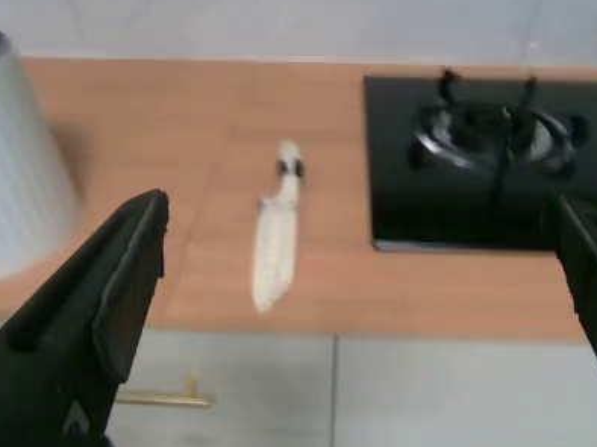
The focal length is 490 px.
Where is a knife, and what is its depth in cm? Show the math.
Pixel: (275, 244)
Edge pixels: (258, 225), (295, 229)
Apparent size = √((295 − 258)² + (229 − 225)²) = 37 px
Actual size ≈ 3.9 cm
Distance from the camera = focal length × actual size / apparent size = 490 × 3.9 / 37 = 51.6 cm
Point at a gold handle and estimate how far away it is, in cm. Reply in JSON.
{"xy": [191, 399], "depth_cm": 52.2}
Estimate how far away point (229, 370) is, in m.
0.477
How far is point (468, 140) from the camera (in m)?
0.632
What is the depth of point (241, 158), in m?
0.629
